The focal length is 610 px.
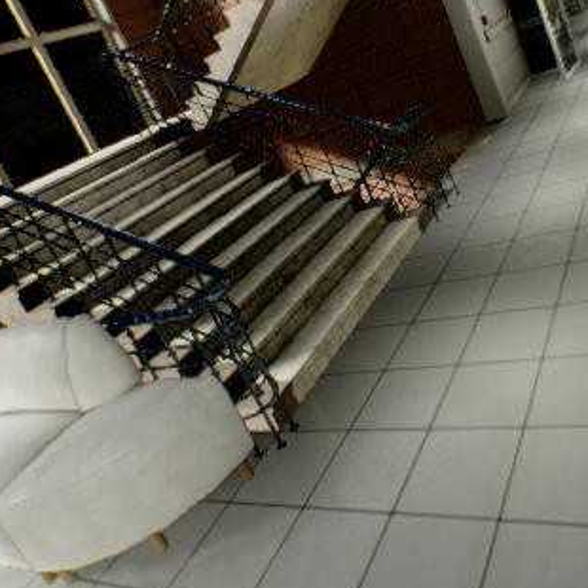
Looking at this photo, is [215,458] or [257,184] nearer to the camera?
[215,458]

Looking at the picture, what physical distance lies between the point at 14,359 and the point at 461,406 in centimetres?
268

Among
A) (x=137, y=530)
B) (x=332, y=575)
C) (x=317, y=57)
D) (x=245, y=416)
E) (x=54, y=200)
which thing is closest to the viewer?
(x=332, y=575)

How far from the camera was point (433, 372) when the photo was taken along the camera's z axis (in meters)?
3.59

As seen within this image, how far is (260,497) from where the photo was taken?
3.41 m

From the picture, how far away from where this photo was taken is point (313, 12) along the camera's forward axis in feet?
23.6

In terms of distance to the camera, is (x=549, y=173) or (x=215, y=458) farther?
(x=549, y=173)

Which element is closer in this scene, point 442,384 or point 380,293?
point 442,384

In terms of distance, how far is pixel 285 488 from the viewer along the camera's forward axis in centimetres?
337

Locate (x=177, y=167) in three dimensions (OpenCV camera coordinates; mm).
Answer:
(-1121, -1275, 6037)

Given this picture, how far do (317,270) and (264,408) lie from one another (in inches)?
60.1

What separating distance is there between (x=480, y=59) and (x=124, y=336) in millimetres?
5952

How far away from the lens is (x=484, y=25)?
7.76 meters

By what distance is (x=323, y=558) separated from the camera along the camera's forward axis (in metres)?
2.85

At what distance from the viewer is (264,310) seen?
15.2 ft

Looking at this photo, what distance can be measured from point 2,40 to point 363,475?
7786mm

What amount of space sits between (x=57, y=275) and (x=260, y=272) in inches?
57.6

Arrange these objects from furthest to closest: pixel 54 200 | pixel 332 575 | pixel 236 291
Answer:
1. pixel 54 200
2. pixel 236 291
3. pixel 332 575

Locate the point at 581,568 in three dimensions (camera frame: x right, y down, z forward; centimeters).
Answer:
(100, 92, 220)

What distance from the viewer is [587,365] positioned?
3.00m

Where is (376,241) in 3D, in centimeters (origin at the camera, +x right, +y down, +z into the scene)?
(75, -48, 535)

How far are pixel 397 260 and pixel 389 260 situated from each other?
126 mm

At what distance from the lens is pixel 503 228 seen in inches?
189
